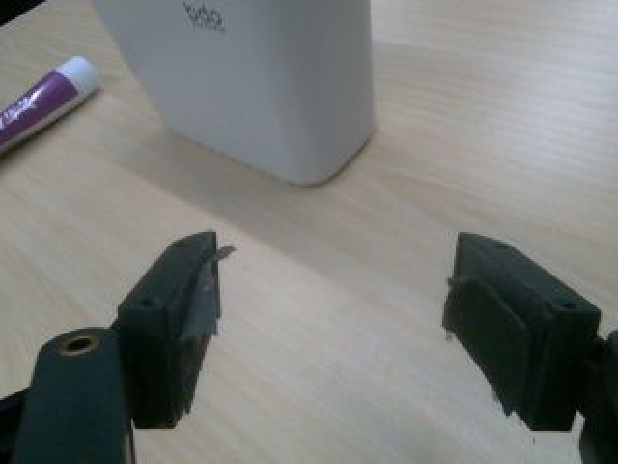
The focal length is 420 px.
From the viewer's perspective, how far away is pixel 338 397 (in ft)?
0.52

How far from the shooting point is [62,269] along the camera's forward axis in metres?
0.23

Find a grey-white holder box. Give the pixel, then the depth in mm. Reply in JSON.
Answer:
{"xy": [250, 82], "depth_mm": 179}

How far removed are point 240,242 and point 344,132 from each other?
0.252ft

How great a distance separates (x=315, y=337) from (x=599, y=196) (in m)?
0.14

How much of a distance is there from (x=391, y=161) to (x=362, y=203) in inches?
1.30

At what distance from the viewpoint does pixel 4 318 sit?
0.697 feet

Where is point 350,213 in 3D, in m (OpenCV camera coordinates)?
(0.021, -0.009, 0.210)

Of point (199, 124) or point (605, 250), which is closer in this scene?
point (605, 250)

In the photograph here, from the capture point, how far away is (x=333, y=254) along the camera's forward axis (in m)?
0.20

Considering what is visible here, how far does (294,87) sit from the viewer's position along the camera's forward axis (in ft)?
0.58

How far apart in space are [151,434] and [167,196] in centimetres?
13.2

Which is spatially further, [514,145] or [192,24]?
[514,145]

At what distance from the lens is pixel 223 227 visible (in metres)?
0.22

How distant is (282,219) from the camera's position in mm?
216

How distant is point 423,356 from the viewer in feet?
0.53

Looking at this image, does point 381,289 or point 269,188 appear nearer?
point 381,289

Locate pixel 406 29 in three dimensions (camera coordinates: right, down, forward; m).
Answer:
(0.071, -0.148, 0.309)
